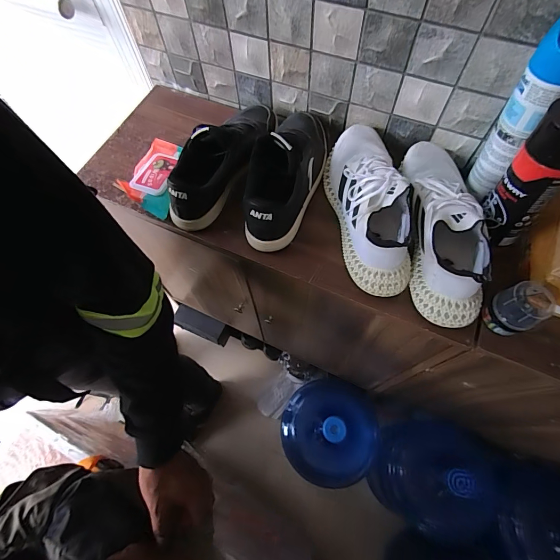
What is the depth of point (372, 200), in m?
0.493
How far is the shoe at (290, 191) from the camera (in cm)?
57.3
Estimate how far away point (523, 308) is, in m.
0.440
